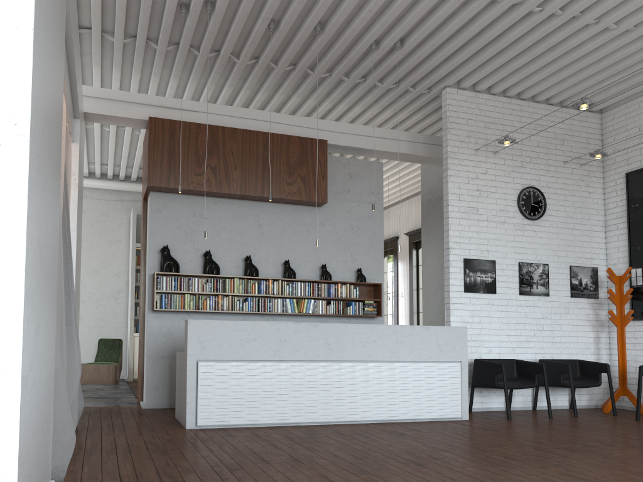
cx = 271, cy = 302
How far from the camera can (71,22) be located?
427 cm

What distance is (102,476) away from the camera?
3753 mm

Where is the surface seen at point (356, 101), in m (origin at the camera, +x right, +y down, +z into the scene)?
(1.36, -3.13, 8.57)

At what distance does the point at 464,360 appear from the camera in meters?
6.76

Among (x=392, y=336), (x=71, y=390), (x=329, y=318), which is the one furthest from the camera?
(x=329, y=318)

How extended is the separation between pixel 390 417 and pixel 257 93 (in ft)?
16.8

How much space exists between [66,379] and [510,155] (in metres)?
6.83

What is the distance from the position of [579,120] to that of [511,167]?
156 centimetres

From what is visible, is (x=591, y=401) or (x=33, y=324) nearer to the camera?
(x=33, y=324)

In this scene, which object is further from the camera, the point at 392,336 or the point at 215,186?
the point at 215,186

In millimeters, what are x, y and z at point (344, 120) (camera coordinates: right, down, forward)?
(1234, -2988, 9041)

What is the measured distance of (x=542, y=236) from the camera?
8098mm

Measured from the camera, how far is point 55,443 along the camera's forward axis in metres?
3.64

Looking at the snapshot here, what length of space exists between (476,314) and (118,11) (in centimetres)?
587

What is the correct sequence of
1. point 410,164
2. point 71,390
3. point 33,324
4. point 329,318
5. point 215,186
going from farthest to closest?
point 410,164 > point 329,318 > point 215,186 > point 71,390 > point 33,324

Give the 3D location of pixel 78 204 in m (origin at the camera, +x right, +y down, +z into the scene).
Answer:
(-2.20, -1.12, 6.32)

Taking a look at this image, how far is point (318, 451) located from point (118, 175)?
32.4 ft

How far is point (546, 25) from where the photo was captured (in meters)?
6.30

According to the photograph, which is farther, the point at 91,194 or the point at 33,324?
the point at 91,194

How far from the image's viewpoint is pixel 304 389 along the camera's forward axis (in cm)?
610

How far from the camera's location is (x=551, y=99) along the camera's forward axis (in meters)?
8.25

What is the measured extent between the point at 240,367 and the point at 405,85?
4760 mm

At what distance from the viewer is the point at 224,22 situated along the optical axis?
6.48m
